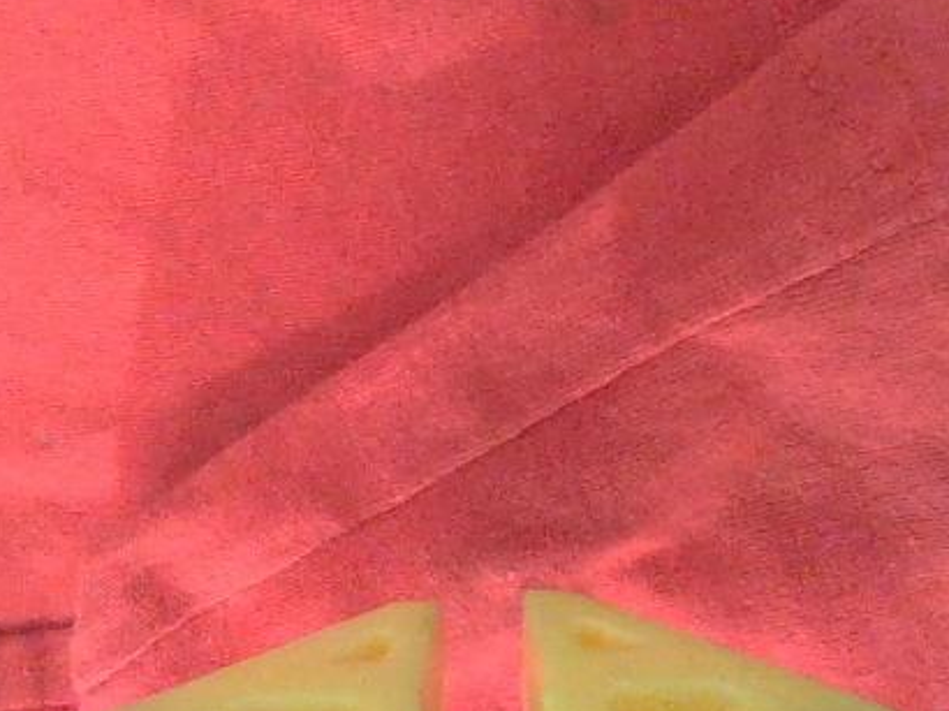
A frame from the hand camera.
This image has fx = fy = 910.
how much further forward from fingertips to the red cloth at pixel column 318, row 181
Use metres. About 0.040 metres
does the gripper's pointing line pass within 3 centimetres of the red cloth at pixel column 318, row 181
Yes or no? No
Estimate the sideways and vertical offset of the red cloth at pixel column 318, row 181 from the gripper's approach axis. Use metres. 0.020 metres left and 0.037 metres up
